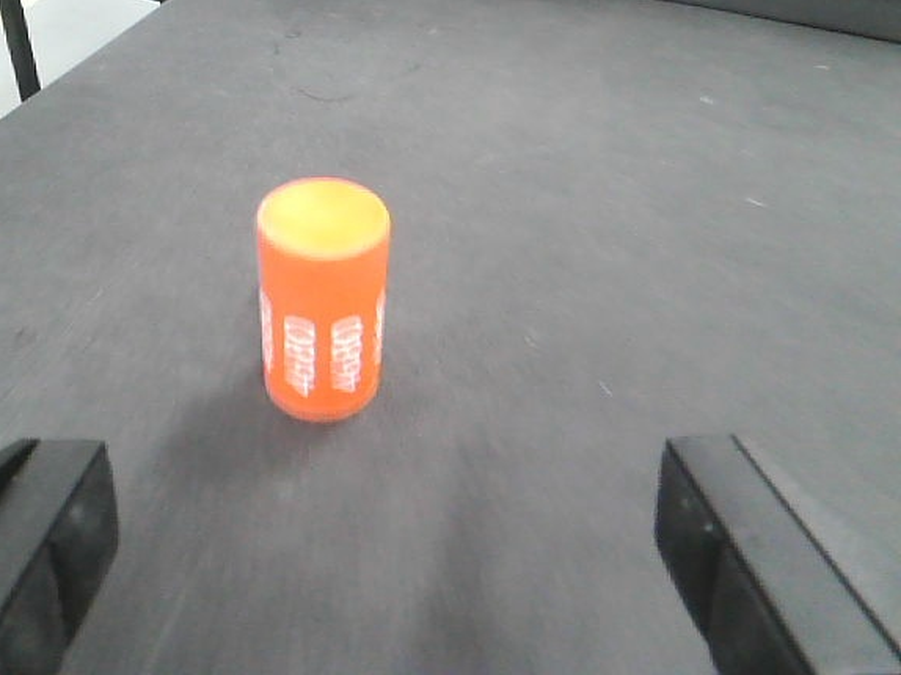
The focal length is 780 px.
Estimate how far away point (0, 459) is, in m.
0.108
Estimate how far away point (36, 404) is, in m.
0.292
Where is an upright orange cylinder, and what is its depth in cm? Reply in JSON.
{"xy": [324, 300], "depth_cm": 25.5}
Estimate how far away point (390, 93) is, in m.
0.492
